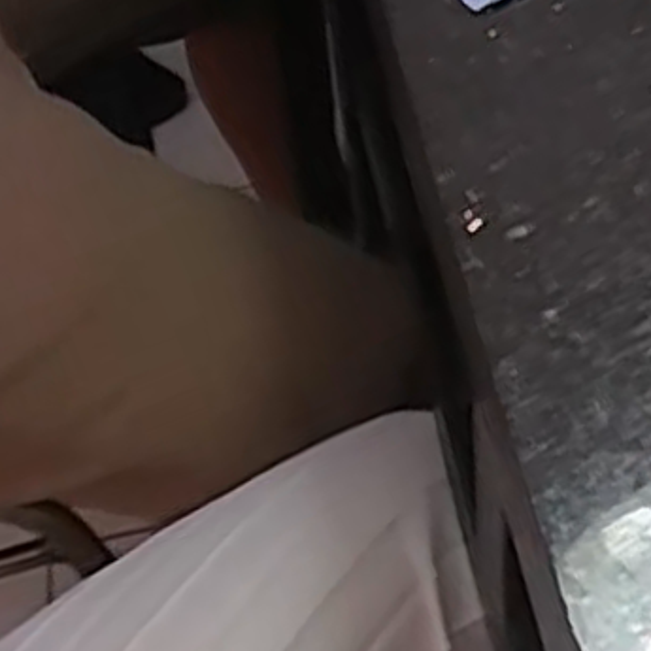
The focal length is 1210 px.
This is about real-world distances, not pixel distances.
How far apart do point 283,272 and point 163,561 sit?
0.481ft

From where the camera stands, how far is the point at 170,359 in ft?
1.690

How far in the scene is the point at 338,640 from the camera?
378 millimetres

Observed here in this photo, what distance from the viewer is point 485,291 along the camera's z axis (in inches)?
10.02

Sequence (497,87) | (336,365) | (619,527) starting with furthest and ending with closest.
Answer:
1. (336,365)
2. (497,87)
3. (619,527)

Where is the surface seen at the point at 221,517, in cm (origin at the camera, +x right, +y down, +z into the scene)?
(-3.4, 6.3, 42.2)

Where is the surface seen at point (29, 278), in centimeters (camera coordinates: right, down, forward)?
(-12.7, -2.1, 53.1)

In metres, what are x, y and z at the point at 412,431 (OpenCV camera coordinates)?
(0.030, 0.036, 0.427)

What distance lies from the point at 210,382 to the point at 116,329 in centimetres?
4.7

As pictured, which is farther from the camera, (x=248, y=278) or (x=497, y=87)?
(x=248, y=278)

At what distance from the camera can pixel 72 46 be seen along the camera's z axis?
0.824m

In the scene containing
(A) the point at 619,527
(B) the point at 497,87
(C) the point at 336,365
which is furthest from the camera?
(C) the point at 336,365

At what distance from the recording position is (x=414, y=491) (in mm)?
400

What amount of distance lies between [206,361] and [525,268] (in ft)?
0.897

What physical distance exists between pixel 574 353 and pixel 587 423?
17 millimetres

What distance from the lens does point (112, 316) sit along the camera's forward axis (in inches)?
20.54

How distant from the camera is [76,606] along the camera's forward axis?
41.4 cm

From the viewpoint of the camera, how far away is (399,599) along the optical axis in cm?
38.3

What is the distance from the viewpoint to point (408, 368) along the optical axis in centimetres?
50.5

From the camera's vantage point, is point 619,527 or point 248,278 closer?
point 619,527

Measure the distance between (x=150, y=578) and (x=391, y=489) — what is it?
82 mm

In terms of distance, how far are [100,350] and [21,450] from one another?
55 millimetres
